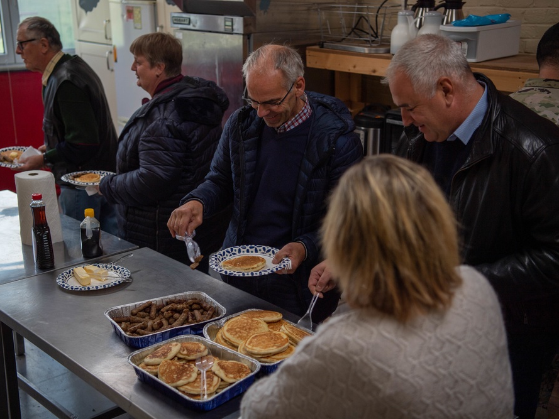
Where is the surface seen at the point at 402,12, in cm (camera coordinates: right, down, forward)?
(81, -131, 411)

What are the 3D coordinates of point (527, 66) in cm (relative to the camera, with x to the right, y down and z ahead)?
(142, -82, 355)

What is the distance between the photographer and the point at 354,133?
8.54ft

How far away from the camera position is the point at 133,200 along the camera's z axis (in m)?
3.16

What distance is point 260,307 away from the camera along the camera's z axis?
7.30 feet

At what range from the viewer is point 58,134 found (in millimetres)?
3863

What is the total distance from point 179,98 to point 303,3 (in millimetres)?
2124

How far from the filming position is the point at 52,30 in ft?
12.9

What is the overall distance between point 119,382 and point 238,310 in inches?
21.9

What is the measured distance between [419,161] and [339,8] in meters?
3.02

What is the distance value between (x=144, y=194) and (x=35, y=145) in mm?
4061

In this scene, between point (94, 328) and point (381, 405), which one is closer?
point (381, 405)

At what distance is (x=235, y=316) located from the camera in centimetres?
208

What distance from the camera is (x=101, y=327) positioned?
2.11 metres

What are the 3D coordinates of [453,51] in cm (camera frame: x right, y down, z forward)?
(56, -51, 201)

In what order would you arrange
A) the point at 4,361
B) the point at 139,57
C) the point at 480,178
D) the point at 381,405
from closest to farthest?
the point at 381,405 → the point at 480,178 → the point at 4,361 → the point at 139,57

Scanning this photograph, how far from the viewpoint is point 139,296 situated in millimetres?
2347

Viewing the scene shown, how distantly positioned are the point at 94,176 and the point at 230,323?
187 cm

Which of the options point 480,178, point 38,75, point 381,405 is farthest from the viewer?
point 38,75

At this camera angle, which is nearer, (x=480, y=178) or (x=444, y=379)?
(x=444, y=379)

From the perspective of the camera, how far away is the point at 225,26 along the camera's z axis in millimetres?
4535

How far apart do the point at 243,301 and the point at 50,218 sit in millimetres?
1116

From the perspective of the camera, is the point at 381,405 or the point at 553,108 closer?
the point at 381,405
